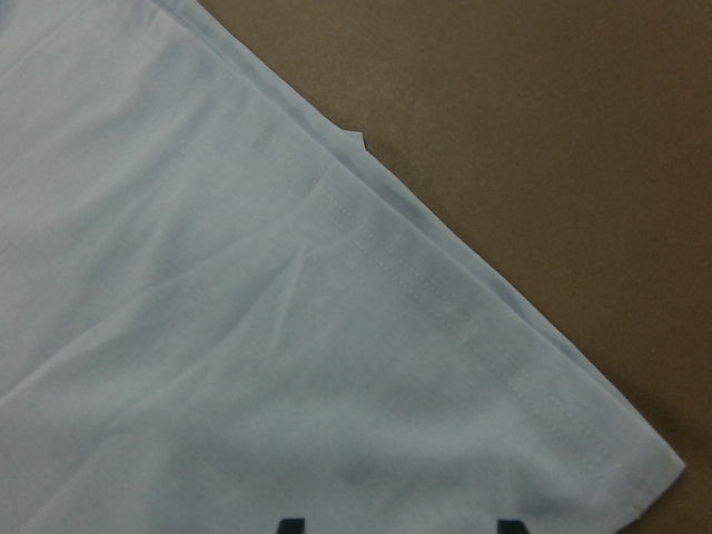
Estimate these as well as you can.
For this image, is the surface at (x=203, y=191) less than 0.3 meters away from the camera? Yes.
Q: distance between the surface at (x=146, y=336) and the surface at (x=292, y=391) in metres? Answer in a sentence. As the crow flies, the surface at (x=146, y=336) to the surface at (x=292, y=391) is 0.071 meters.
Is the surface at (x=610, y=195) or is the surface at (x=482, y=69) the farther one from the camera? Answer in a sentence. Checking the surface at (x=610, y=195) against the surface at (x=482, y=69), the farther from the camera turns out to be the surface at (x=482, y=69).
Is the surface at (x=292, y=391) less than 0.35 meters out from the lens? Yes.
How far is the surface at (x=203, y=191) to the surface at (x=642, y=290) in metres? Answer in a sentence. distance from the surface at (x=203, y=191) to the surface at (x=642, y=290) is roughly 0.184 meters
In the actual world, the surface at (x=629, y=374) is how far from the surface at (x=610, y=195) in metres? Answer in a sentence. The Euclidean distance from the surface at (x=629, y=374) to the surface at (x=610, y=195) measures 0.065 meters.
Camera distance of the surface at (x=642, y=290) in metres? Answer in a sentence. Seen from the camera, the surface at (x=642, y=290) lies at a depth of 0.177 meters.
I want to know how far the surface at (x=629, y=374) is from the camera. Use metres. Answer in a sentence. The surface at (x=629, y=374) sits 0.170 meters from the camera.
